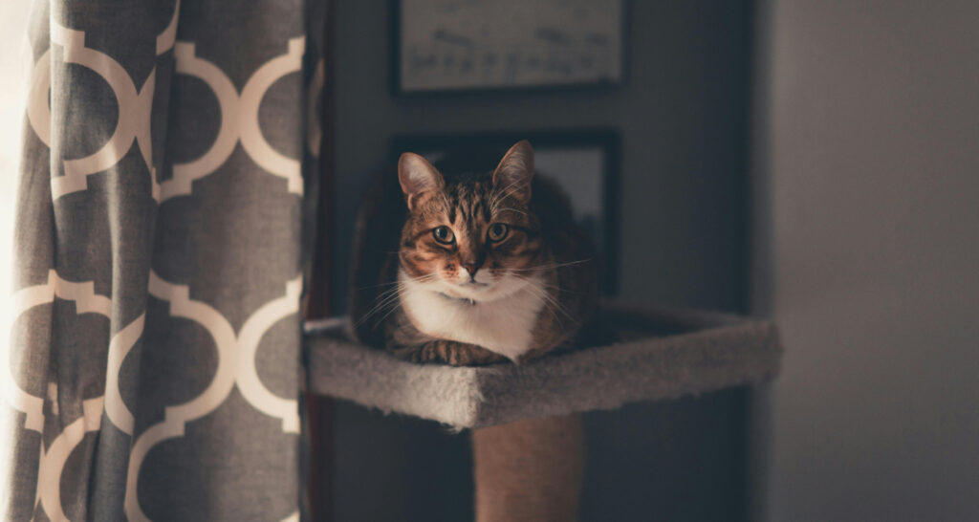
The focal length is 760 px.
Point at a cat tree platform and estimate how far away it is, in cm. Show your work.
Position in the image: (554, 379)
Opposite edges: (311, 387), (780, 352)
Apparent size = √((780 - 311)² + (387 - 352)²) = 470 px
Real size ≈ 46.3 cm
Distance = focal length · real size / apparent size = 760 · 46.3 / 470 = 74.9 cm
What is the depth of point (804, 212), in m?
0.962
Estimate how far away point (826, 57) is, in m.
0.919
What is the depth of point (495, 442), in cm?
81.4
